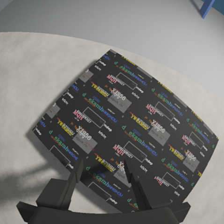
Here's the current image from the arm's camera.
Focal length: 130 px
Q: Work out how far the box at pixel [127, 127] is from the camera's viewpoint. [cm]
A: Around 16.1 cm
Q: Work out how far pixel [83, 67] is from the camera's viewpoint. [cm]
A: Around 21.1 cm
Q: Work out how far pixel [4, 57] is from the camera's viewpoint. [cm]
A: Around 22.3 cm
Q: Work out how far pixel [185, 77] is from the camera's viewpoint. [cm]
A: Around 21.3 cm
